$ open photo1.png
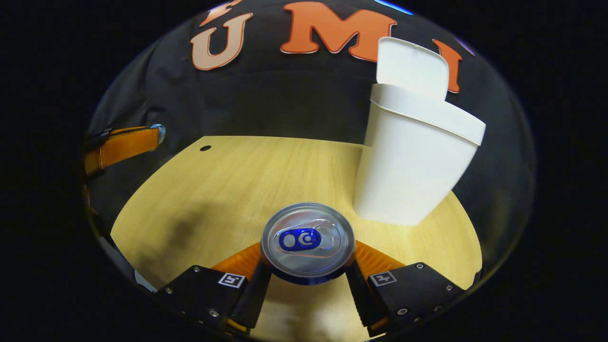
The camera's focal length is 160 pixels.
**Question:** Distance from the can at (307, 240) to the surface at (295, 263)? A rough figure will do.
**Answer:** Around 22 mm.

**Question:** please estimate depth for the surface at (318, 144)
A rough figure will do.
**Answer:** Around 582 mm.

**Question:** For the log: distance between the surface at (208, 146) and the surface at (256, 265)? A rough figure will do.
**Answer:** Around 643 mm.

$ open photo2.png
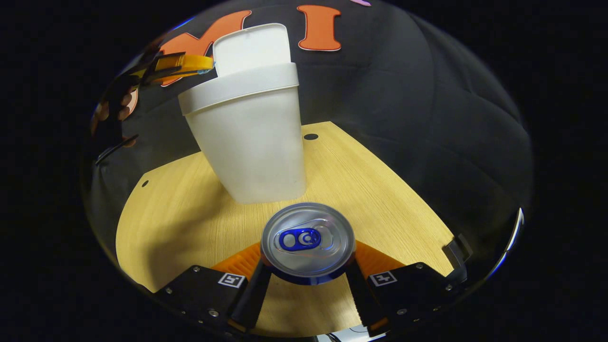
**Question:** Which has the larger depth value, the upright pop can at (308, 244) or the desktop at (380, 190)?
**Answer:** The desktop.

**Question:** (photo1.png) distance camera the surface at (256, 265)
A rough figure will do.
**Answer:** Around 92 mm.

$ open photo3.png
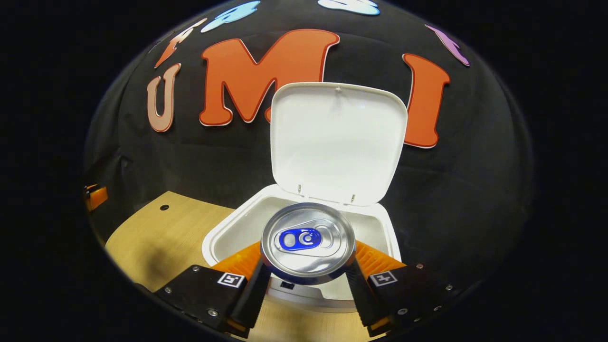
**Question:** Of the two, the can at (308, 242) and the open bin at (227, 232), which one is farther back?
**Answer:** The open bin.

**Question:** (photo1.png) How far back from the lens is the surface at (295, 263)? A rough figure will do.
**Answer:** Around 89 mm.

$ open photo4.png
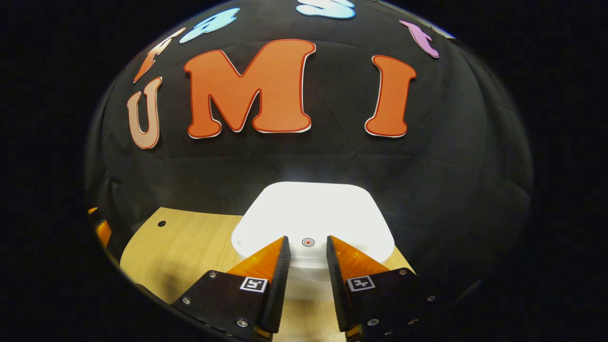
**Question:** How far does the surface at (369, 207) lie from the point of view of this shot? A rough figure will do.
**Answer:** Around 224 mm.

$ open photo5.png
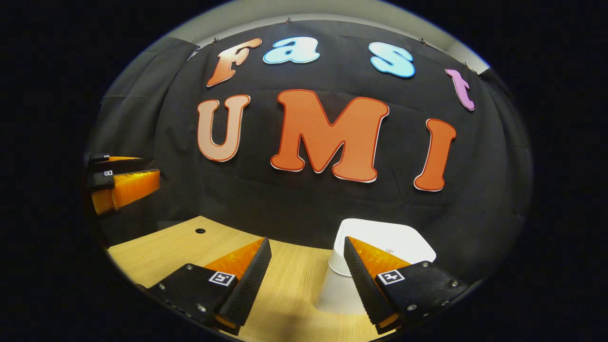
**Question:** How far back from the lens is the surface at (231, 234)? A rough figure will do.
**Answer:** Around 609 mm.

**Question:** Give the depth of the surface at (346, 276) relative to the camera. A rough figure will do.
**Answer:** Around 184 mm.

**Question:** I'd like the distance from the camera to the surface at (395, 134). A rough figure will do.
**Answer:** Around 401 mm.

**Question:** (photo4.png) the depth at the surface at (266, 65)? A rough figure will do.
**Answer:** Around 257 mm.

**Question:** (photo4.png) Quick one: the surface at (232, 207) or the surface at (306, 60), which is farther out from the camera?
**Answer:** The surface at (232, 207).

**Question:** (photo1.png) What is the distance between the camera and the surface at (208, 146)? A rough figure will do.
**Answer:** Around 559 mm.

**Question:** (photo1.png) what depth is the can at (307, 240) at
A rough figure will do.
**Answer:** Around 99 mm.

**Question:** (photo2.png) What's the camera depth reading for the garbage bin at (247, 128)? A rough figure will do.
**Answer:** Around 194 mm.

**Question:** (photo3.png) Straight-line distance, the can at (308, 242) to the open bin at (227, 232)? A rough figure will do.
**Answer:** Around 106 mm.

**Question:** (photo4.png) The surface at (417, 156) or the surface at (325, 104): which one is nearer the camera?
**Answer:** The surface at (325, 104).

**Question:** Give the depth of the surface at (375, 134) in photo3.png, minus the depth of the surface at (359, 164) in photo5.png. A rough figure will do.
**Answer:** -272 mm.

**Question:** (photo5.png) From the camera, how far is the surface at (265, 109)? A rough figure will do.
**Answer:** Around 448 mm.

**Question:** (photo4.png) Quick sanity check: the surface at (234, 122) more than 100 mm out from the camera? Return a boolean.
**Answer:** True

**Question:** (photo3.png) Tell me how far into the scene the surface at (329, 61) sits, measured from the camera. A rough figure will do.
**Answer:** Around 231 mm.

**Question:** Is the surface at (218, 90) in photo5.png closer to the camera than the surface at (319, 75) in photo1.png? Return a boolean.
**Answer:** False

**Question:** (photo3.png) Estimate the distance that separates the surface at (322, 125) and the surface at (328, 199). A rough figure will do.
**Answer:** Around 128 mm.

